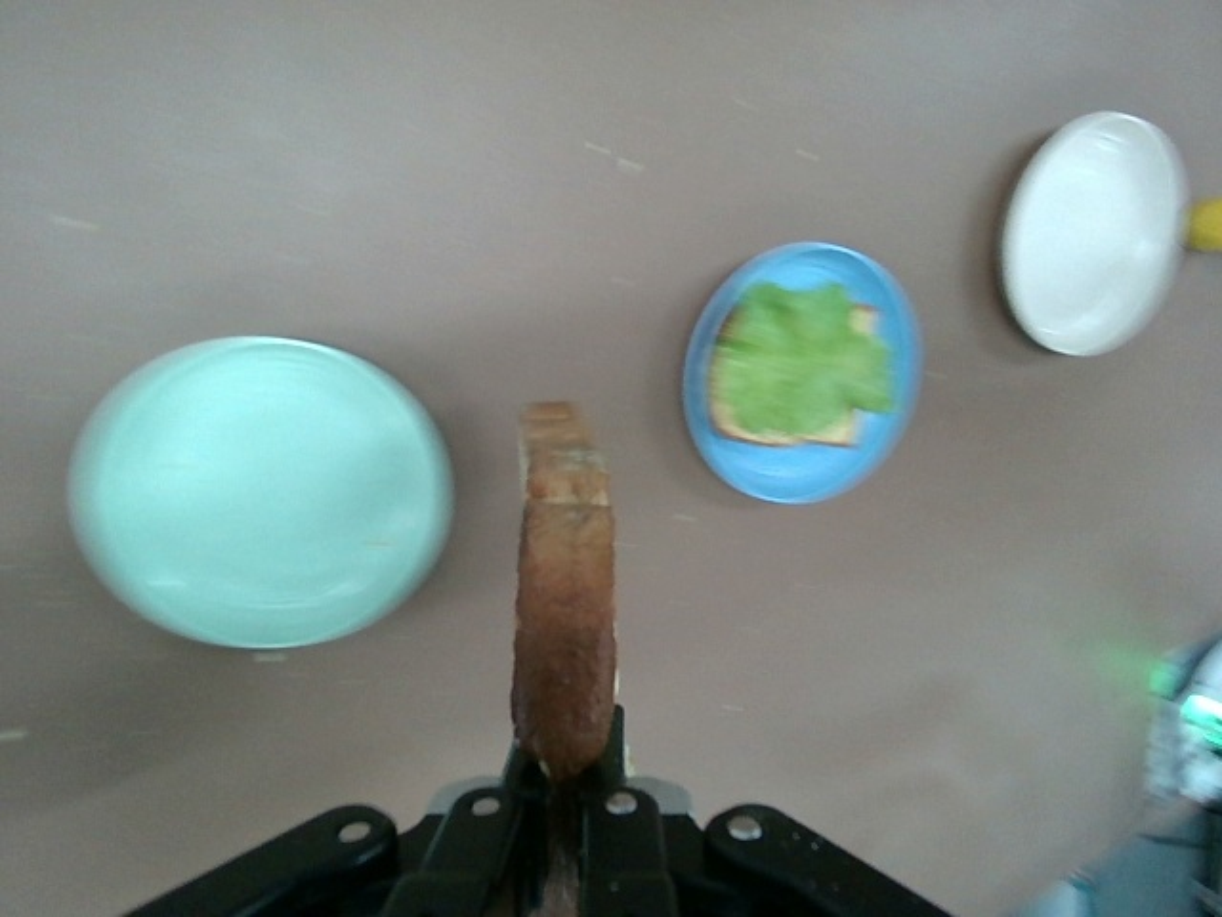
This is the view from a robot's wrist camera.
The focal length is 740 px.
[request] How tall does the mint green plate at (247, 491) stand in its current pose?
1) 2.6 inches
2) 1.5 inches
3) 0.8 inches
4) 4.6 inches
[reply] 3
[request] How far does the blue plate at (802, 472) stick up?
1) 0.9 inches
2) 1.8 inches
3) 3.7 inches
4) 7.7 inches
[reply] 1
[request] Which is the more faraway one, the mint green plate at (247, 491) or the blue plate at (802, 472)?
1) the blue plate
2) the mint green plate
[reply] 1
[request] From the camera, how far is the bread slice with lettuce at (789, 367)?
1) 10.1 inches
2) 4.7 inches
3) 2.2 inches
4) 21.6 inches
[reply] 4
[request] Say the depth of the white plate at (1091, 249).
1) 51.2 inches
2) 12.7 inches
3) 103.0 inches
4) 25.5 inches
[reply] 4
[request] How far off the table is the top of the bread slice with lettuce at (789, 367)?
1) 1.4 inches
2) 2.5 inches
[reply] 1
